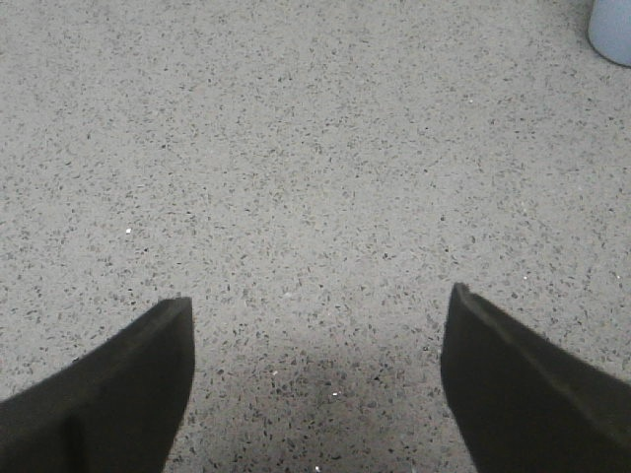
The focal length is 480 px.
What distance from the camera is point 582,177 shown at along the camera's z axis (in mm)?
285

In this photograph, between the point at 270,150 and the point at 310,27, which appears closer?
the point at 270,150

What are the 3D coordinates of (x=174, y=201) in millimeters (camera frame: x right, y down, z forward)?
(-82, -8, 280)

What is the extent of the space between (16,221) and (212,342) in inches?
5.39

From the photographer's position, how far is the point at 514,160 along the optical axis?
11.48 inches

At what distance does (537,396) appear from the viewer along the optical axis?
0.252 ft

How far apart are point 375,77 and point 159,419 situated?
27.6 centimetres

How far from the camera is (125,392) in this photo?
8.0 centimetres

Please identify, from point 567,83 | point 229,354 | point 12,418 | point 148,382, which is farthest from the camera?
point 567,83

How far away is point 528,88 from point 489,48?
0.135ft

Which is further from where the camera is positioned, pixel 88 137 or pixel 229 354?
pixel 88 137

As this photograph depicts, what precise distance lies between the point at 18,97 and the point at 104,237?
12.9 centimetres

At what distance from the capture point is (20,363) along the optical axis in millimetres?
238

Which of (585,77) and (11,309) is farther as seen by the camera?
(585,77)

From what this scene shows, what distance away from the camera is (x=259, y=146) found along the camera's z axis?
0.981 feet

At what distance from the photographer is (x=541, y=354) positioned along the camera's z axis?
81mm

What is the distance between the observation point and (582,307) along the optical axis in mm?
248

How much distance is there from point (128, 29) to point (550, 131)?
0.29m

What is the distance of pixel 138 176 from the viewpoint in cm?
28.9

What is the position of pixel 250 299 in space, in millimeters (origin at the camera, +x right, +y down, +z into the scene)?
(-34, 44, 252)

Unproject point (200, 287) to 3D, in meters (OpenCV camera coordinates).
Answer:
(-0.061, 0.038, 0.255)

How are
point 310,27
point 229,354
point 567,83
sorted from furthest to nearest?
point 310,27
point 567,83
point 229,354

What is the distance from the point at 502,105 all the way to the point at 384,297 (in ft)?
0.50
